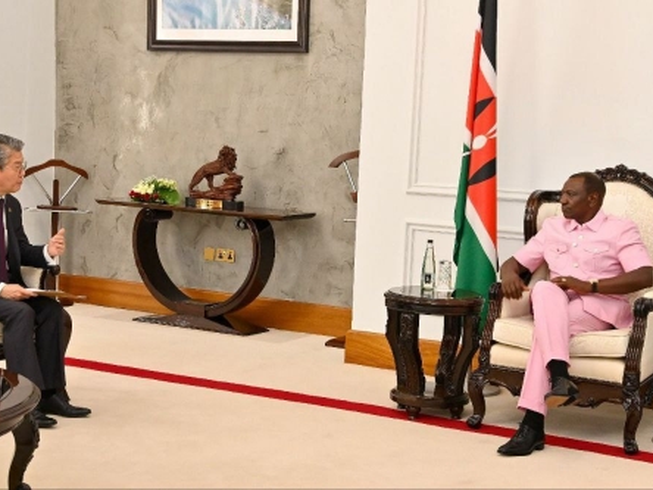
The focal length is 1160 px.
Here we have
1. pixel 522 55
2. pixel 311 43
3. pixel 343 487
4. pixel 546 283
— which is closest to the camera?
pixel 343 487

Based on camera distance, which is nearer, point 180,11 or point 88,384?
point 88,384

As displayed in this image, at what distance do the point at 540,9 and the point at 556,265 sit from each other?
1484mm

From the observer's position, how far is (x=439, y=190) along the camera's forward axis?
6.21 metres

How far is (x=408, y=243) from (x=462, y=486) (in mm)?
2266

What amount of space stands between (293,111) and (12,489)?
4.00 metres

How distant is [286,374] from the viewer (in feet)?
20.1

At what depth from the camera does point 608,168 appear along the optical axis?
5.48 metres

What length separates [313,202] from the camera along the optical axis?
7.38m

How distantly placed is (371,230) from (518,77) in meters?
1.18

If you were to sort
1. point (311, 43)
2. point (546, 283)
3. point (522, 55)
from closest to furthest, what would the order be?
point (546, 283) → point (522, 55) → point (311, 43)

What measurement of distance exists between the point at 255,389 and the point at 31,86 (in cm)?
350

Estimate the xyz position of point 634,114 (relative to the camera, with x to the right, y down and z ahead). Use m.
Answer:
(1.50, -0.64, 5.65)

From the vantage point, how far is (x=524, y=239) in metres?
5.74

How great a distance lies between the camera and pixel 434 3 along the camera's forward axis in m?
6.15

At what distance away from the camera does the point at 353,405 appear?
5475 mm

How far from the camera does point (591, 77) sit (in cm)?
574

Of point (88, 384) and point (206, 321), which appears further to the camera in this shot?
point (206, 321)

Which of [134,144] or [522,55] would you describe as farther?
[134,144]

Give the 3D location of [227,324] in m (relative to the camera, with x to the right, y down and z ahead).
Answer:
(-0.63, 0.50, 7.37)

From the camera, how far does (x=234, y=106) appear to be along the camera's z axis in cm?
760

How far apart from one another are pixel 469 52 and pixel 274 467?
8.75 feet

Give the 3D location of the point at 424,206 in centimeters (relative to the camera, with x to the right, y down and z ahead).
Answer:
(53, -21, 627)
